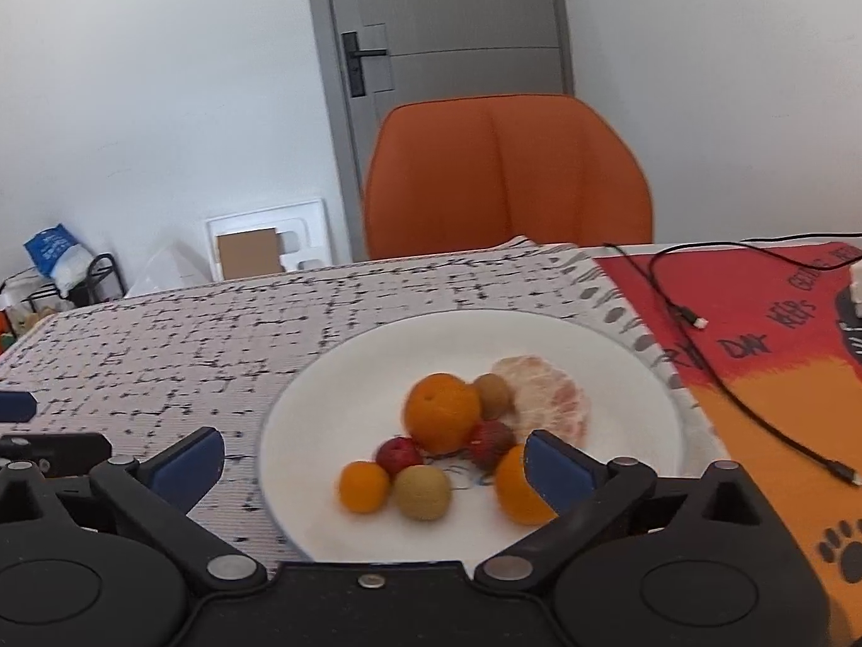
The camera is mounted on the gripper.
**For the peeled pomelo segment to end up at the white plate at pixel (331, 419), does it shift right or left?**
left

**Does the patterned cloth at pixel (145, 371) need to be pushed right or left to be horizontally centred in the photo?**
right

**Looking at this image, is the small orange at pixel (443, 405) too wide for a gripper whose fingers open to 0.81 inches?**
yes

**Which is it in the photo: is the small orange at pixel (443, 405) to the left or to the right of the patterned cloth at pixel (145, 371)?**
right

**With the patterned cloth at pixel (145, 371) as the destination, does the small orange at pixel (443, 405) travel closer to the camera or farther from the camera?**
farther

